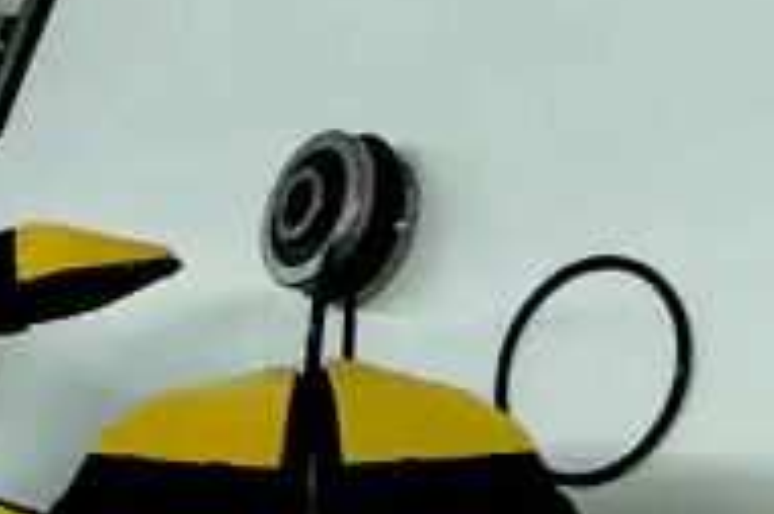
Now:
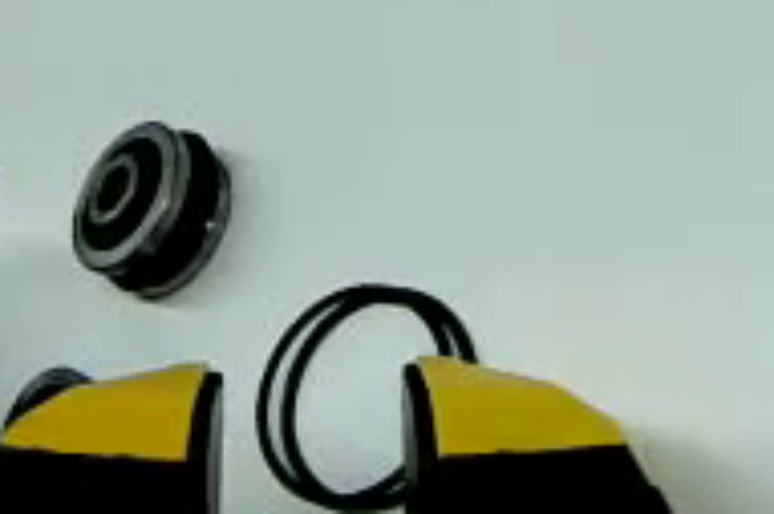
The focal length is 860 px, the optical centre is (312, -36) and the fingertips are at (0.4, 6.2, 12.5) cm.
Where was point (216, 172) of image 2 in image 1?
[401, 172]
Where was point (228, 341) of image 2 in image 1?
[439, 337]
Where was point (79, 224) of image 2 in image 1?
[266, 241]
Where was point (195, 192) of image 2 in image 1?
[382, 195]
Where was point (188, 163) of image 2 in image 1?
[372, 167]
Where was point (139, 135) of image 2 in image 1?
[318, 146]
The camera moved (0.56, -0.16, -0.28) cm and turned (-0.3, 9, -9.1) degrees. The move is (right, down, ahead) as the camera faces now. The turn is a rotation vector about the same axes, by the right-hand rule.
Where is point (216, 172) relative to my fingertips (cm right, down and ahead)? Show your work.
In image 1: (401, 172)
Lens distortion: too large to triangulate
Estimated depth ~ 20.4 cm
Right of the camera = (x - centre x) * depth / focal length = (216 - 312) * 20.4 / 860 = -2.3 cm
Down from the camera = (y - centre y) * depth / focal length = (172 - (-36)) * 20.4 / 860 = 4.9 cm
Offset = (right, down, depth) - fingertips = (-2.3, 4.9, 20.4) - (0.4, 6.2, 12.5) = (-2.7, -1.3, 7.9) cm
Between the fingers? no
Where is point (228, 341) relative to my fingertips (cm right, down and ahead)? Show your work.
In image 1: (439, 337)
Lens distortion: too large to triangulate
Estimated depth ~ 17.6 cm
Right of the camera ~ -1.8 cm
Down from the camera ~ 8.3 cm
Offset = (right, down, depth) - fingertips = (-1.8, 8.3, 17.6) - (0.4, 6.2, 12.5) = (-2.2, 2.1, 5.1) cm
Between the fingers? no
